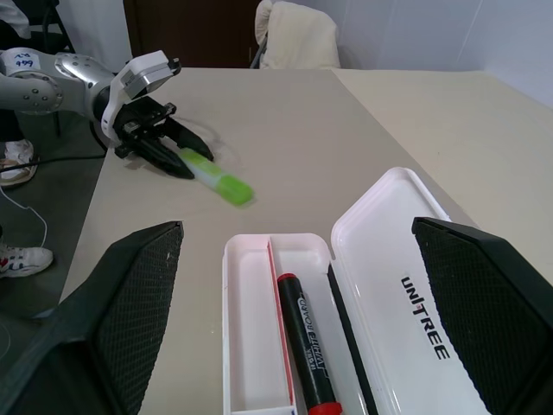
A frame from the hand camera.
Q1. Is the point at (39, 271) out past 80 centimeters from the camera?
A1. yep

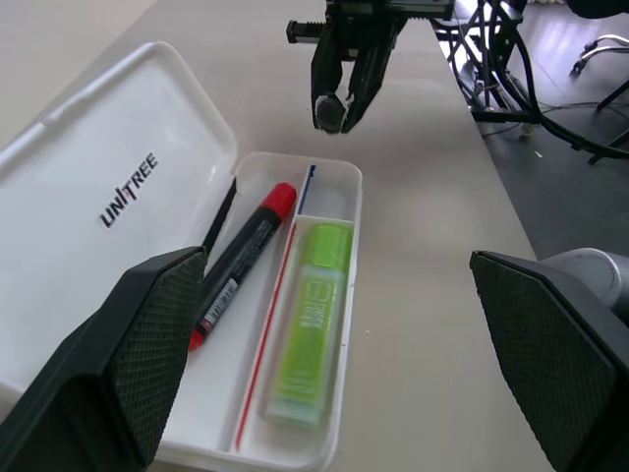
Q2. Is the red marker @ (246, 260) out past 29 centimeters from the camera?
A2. nope

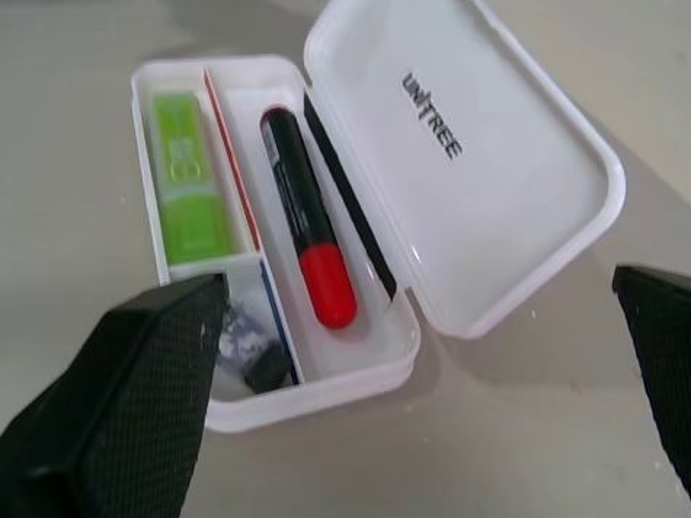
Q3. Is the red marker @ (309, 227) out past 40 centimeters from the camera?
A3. nope

